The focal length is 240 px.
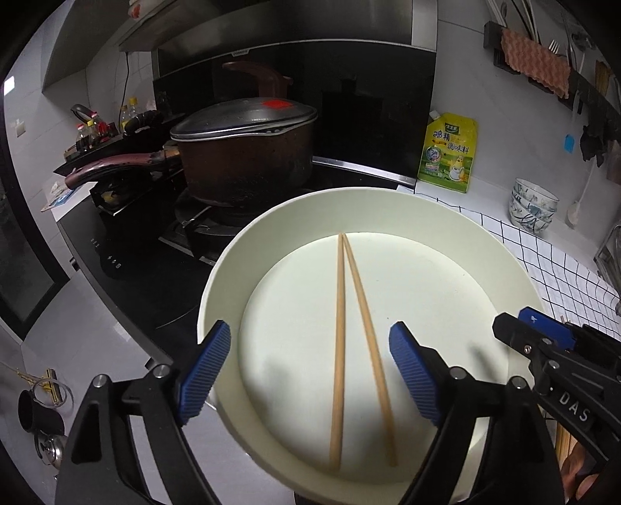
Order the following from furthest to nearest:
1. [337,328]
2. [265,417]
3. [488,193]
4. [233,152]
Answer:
[488,193], [233,152], [337,328], [265,417]

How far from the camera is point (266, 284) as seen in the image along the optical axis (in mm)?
225

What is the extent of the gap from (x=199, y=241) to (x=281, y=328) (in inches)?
5.97

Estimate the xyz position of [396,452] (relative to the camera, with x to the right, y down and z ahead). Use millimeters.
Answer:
(59, 132, 116)

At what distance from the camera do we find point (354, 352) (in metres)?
0.18

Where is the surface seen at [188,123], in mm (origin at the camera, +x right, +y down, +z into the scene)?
(-140, -158, 214)

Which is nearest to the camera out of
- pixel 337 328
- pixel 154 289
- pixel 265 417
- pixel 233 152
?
pixel 265 417

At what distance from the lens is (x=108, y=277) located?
0.26 m

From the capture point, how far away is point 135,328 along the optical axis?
20.9 cm

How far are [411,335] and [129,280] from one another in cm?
33.7

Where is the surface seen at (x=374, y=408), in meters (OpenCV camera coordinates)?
(0.046, 0.106, 0.143)

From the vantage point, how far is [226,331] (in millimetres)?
112

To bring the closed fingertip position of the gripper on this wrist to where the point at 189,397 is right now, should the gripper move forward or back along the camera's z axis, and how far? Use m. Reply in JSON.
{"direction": "back", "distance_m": 0.065}

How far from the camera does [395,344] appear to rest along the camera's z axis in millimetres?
108

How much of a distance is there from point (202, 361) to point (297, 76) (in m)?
0.55

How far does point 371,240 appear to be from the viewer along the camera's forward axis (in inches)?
10.72

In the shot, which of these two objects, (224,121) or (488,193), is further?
(488,193)

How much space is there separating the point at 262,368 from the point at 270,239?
11.9 cm

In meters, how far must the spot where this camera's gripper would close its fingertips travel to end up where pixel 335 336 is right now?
0.07

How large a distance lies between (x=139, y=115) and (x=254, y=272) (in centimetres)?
35.7

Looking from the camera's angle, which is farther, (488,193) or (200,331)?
(488,193)

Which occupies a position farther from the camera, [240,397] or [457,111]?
[457,111]

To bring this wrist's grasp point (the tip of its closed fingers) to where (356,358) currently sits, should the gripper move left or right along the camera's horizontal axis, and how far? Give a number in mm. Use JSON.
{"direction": "right", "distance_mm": 36}

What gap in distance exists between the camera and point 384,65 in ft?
1.05

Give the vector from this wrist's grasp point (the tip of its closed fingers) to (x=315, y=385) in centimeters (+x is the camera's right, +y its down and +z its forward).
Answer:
(0.4, 5.7, 2.7)

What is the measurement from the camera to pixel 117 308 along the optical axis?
225 mm

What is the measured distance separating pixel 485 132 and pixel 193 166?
1.871ft
